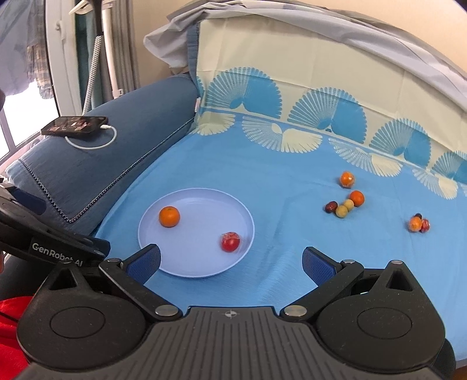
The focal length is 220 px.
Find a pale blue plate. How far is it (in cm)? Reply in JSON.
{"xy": [198, 267], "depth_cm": 32.1}
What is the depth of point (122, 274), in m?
0.076
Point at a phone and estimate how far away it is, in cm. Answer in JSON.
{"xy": [74, 125], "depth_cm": 34.5}
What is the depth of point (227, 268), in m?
0.299
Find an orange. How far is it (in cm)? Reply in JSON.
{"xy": [169, 216], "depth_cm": 37.1}
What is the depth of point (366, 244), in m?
0.361
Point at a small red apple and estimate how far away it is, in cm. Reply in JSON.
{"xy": [230, 241], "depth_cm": 34.0}
